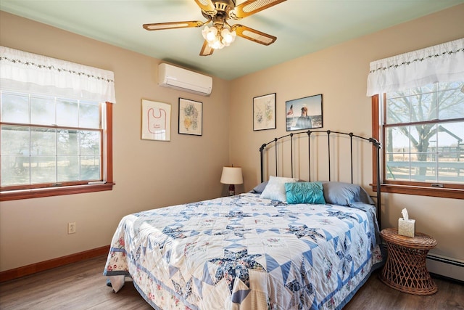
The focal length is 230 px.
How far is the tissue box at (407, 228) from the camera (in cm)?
209.7
